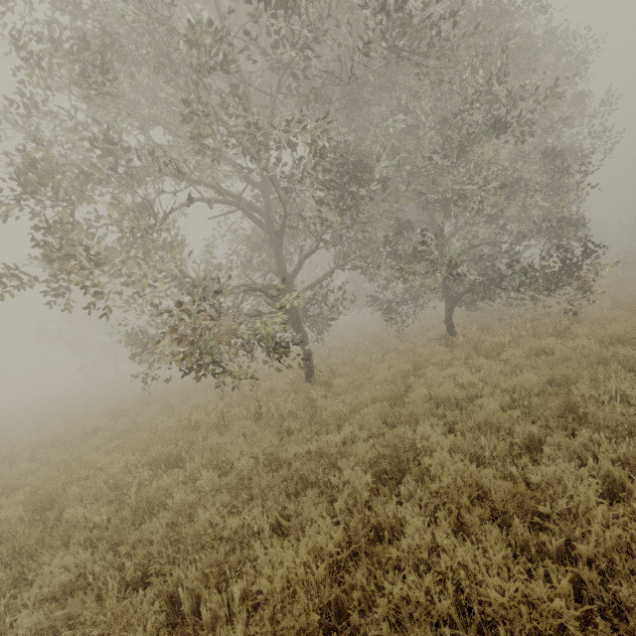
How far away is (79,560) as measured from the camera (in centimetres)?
408

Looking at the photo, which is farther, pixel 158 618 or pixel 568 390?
pixel 568 390

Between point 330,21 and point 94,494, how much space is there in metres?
13.0

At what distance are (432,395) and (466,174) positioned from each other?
19.7 ft

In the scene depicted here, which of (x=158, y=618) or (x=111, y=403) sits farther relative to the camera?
(x=111, y=403)

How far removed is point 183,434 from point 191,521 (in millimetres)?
3817

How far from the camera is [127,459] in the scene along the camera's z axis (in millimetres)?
7547

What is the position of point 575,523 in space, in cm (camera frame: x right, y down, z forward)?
(243, 194, 300)

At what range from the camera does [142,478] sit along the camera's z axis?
20.0 ft

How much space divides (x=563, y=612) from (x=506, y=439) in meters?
2.90

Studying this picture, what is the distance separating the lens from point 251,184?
1062cm

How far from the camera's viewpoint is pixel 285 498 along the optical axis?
15.2 feet

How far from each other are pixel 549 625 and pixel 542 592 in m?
0.20

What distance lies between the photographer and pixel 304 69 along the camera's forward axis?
7035mm

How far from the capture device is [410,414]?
254 inches

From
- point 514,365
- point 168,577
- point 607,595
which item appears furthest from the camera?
point 514,365

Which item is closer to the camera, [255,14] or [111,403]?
[255,14]

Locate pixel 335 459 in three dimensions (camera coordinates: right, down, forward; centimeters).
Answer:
(28, 232, 521)

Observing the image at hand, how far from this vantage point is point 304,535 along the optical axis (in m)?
3.84

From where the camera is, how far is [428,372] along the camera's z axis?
923 cm

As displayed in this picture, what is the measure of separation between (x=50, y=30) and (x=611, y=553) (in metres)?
11.9

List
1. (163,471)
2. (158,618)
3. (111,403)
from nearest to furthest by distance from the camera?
1. (158,618)
2. (163,471)
3. (111,403)

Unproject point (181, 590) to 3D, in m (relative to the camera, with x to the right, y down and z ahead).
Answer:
(-1.42, 2.83, 3.30)
